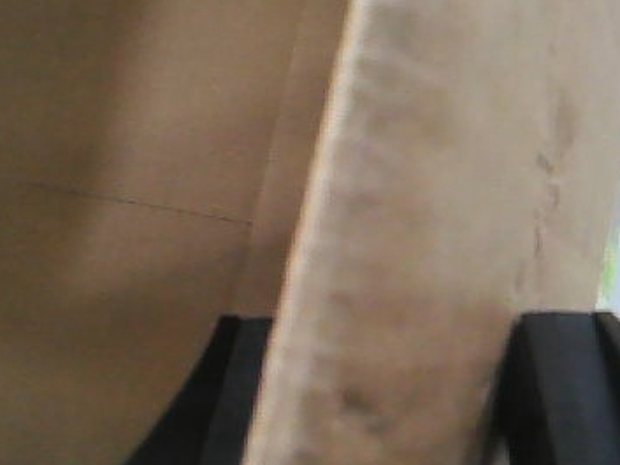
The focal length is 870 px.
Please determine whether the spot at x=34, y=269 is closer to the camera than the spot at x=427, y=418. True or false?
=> False
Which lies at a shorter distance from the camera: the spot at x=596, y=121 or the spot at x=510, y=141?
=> The spot at x=510, y=141
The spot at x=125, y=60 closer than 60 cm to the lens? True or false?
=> True
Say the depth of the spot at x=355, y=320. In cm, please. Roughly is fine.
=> 7 cm
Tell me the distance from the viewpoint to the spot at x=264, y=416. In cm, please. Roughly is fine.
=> 7 cm
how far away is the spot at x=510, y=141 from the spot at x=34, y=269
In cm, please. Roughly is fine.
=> 32 cm
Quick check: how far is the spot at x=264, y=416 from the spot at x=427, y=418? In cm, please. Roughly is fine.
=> 2 cm
